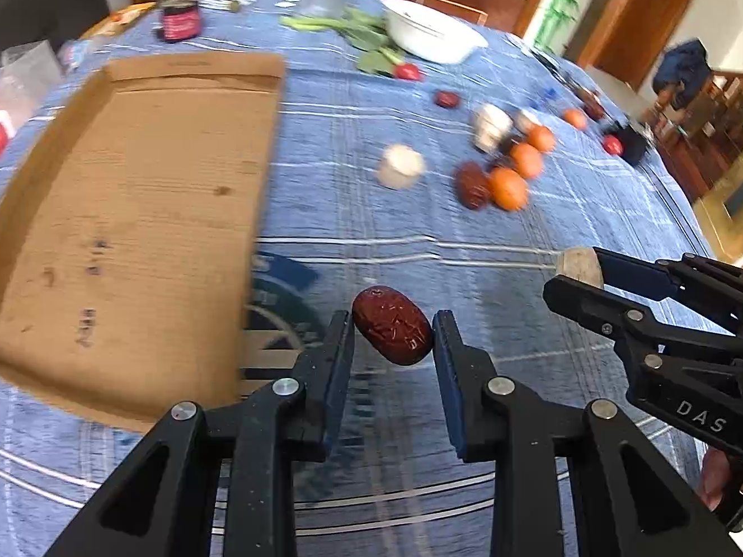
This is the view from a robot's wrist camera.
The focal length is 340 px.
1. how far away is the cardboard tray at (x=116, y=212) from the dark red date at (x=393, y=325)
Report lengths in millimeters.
roughly 206 millimeters
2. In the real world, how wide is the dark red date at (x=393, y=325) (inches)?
roughly 0.8 inches
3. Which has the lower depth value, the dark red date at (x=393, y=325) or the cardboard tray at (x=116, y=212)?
the dark red date
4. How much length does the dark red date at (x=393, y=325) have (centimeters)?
roughly 3.2 centimeters
